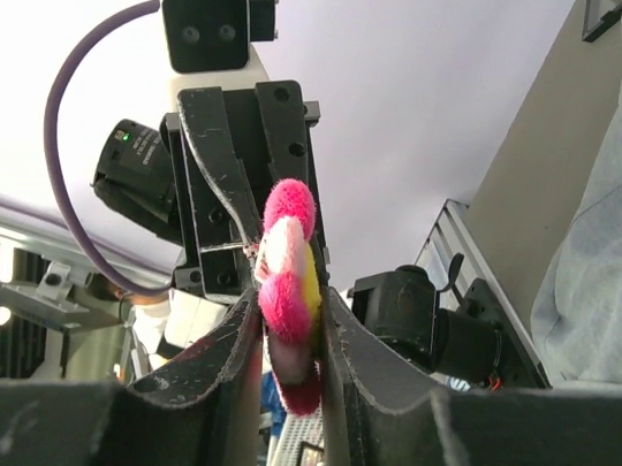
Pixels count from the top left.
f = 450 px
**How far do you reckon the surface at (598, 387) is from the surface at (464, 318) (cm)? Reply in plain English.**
The vector from the surface at (598, 387) to the surface at (464, 318) has a length of 15.1 cm.

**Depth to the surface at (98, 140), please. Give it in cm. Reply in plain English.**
In camera coordinates, the surface at (98, 140) has a depth of 67.9 cm.

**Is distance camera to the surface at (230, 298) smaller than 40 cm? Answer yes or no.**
Yes

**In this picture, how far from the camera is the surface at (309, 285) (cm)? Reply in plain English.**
Seen from the camera, the surface at (309, 285) lies at a depth of 11.5 cm.

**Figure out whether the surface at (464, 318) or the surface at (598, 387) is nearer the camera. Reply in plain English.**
Between the surface at (598, 387) and the surface at (464, 318), the one more in the foreground is the surface at (598, 387).

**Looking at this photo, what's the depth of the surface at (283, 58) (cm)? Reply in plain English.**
The photo places the surface at (283, 58) at a depth of 62.4 cm.

